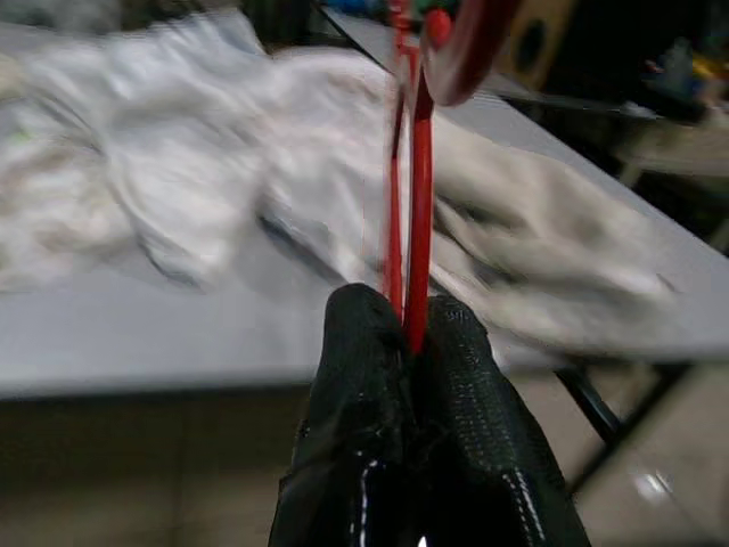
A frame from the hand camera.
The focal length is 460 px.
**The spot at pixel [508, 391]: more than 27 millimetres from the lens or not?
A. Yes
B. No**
A

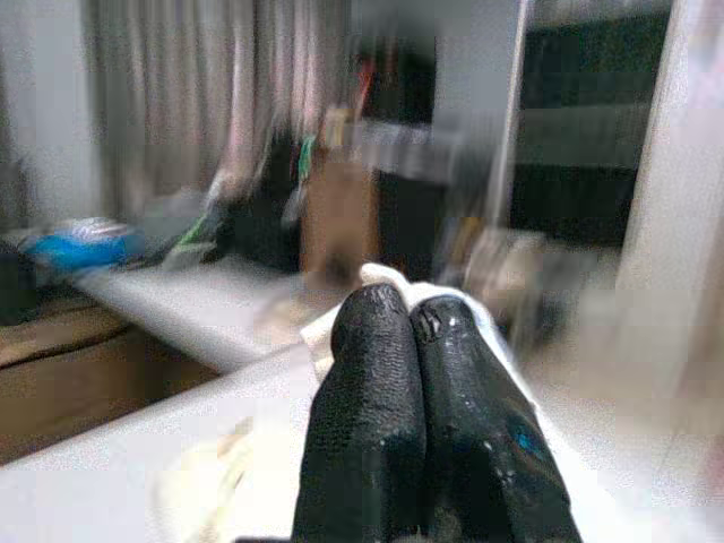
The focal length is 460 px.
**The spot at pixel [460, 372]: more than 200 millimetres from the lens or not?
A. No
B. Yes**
A

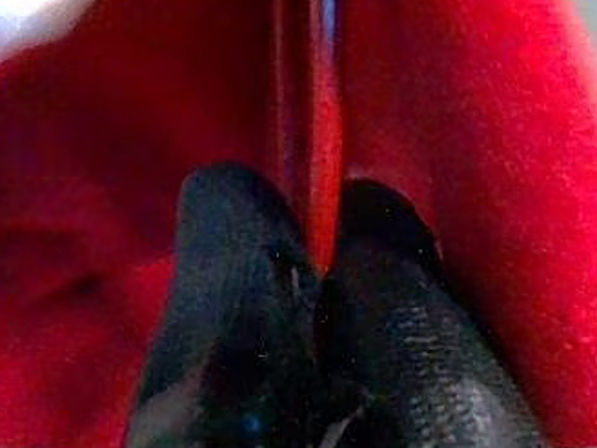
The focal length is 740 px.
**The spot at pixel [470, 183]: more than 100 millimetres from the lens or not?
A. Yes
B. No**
B

